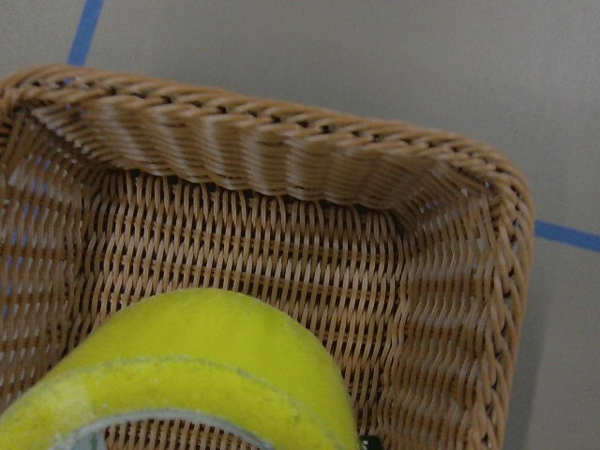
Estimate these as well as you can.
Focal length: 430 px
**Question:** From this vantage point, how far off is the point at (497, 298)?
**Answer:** 18.5 cm

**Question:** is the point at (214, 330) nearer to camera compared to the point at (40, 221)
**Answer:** yes

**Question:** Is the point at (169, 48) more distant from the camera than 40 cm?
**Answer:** no

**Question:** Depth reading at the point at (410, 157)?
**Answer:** 18.8 cm

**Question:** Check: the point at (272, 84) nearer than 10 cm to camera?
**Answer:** no

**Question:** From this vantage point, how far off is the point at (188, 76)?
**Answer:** 25.4 cm

